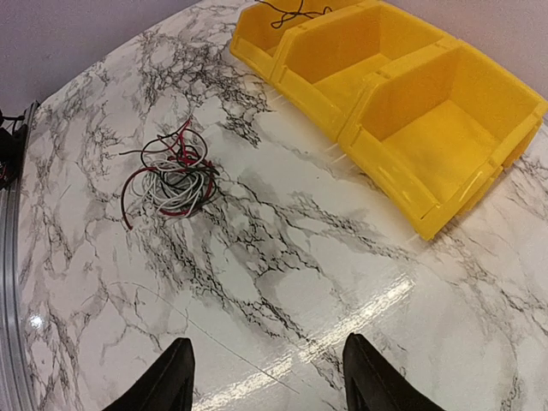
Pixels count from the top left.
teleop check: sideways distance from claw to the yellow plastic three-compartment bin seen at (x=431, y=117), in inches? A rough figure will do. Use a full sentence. The left/right displacement of the yellow plastic three-compartment bin relative to the tool tip is 7 in right.
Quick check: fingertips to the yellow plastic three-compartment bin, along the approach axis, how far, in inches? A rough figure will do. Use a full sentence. Depth-wise, along the approach, the yellow plastic three-compartment bin lies in front of the fingers by 9 in.
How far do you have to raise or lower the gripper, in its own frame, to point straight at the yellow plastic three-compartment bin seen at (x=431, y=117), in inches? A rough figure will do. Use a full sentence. In the gripper's frame, the vertical correction needed to align with the yellow plastic three-compartment bin seen at (x=431, y=117) is 2 in up.
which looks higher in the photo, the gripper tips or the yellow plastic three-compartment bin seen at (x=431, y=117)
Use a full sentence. The yellow plastic three-compartment bin seen at (x=431, y=117) is higher in the photo.
